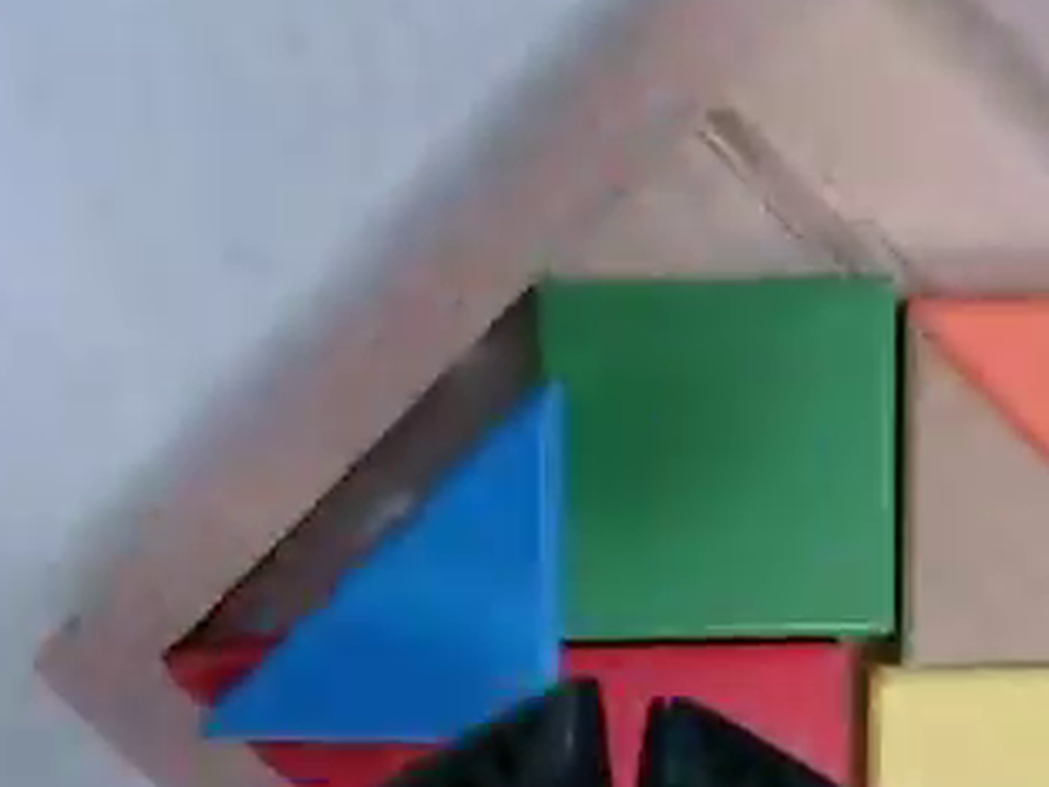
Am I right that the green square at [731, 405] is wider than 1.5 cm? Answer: Yes.
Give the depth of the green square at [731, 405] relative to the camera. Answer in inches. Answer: 5.7
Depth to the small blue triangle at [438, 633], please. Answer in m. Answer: 0.146
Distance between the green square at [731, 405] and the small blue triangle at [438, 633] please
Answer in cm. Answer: 3.6
